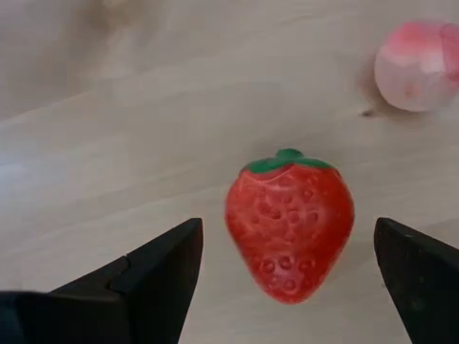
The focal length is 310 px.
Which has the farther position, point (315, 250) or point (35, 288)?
point (35, 288)

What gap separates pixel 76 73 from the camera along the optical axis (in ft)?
0.471

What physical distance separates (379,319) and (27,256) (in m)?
0.161

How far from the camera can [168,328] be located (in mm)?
77

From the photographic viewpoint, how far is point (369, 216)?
4.84 inches

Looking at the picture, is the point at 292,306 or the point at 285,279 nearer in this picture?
the point at 285,279

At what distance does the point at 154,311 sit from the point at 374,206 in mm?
95

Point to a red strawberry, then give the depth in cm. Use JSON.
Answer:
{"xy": [289, 225], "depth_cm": 8.9}

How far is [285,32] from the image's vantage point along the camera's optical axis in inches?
4.98

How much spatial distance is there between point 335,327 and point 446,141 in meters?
0.089

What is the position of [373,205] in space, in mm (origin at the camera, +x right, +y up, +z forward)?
(59, -14, 123)

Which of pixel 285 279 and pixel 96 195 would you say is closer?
pixel 285 279

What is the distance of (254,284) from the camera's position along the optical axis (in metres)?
0.133

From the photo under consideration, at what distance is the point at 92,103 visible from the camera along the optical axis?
0.468 feet

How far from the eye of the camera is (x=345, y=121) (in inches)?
4.86

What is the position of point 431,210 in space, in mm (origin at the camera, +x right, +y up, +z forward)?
(82, -16, 119)

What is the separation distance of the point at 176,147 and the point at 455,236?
12.1cm

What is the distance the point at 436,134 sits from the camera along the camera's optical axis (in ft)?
0.385
